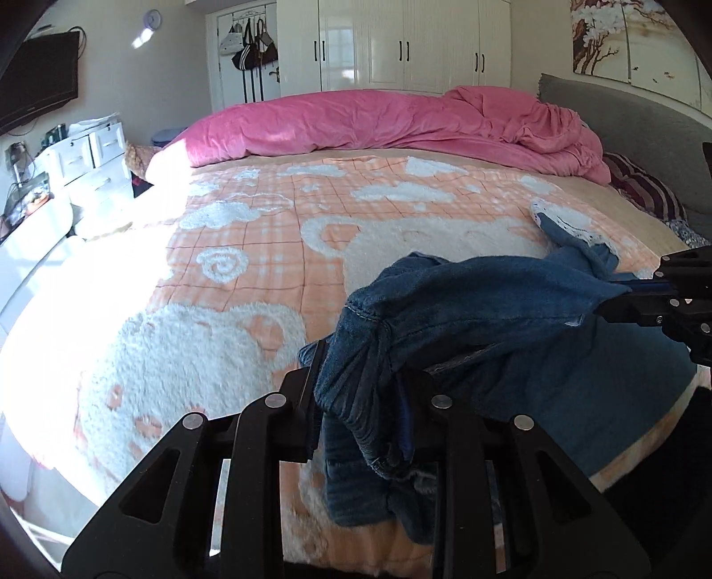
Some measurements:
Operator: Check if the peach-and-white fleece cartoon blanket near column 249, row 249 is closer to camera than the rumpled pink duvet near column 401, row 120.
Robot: yes
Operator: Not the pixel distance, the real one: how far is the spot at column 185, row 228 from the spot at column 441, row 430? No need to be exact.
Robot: 44 cm
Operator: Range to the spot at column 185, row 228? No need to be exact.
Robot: 36 cm
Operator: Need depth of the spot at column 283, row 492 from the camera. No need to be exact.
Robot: 12 cm
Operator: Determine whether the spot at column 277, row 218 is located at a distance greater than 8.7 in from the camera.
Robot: yes
